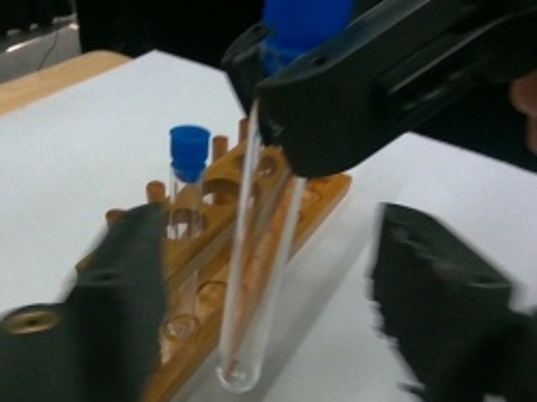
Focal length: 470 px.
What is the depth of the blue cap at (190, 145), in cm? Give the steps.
Actual span ≈ 2.2 cm
Opposite edges: (190, 125), (190, 181)
Apparent span = 181 - 125 = 56 px
Depth = focal length × actual span / apparent span = 470 × 2.2 / 56 = 18.5 cm
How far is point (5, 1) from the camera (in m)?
2.152
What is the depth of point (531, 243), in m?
0.344
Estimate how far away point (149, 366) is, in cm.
8.6
